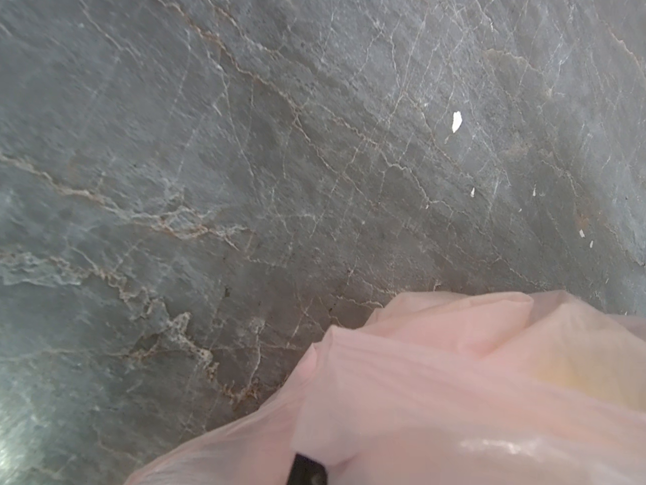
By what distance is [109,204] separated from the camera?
100mm

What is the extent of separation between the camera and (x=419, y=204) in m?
0.155

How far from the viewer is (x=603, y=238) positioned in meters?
0.234

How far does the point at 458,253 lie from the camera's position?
167mm

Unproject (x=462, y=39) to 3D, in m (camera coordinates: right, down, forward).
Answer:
(0.070, -0.094, 0.167)

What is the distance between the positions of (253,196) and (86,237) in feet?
0.166

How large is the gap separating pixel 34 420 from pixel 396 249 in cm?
13.1

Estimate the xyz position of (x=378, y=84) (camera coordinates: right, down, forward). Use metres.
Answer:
(0.024, -0.063, 0.144)

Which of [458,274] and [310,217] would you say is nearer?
[310,217]

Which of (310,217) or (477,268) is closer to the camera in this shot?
(310,217)

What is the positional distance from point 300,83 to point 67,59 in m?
0.071

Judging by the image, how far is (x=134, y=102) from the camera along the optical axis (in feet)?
0.337

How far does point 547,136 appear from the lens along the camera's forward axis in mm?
202

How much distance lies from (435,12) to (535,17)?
0.270 ft

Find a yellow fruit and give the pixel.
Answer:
(577, 376)

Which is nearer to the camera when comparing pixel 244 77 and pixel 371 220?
pixel 244 77

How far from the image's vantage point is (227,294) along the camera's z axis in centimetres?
11.5

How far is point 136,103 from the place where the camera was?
103 mm
